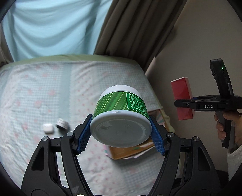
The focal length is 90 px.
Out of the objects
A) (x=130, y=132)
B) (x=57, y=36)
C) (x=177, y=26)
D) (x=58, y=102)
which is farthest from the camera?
(x=57, y=36)

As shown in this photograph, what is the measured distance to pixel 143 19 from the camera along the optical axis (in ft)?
1.849

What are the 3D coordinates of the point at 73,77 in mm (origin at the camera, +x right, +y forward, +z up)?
(-300, 533, 102)

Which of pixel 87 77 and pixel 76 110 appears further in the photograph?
pixel 87 77

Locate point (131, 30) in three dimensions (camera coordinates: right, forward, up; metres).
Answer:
(0.086, 0.641, 0.515)

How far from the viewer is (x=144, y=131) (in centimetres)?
9.2

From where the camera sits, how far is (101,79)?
0.595m

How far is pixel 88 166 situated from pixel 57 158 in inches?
5.77

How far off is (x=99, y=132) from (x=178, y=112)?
198 mm

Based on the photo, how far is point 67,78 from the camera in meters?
0.511

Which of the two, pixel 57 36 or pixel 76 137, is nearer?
pixel 76 137

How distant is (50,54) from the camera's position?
723mm

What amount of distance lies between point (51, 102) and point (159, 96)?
0.895 meters

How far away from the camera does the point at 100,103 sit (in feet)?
0.337

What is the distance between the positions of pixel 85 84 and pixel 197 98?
0.549 metres

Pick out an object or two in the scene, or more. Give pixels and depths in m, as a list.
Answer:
- green jar [121, 111]: 0.082 m

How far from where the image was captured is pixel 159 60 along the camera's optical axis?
82.7 cm

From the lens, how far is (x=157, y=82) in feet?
2.918
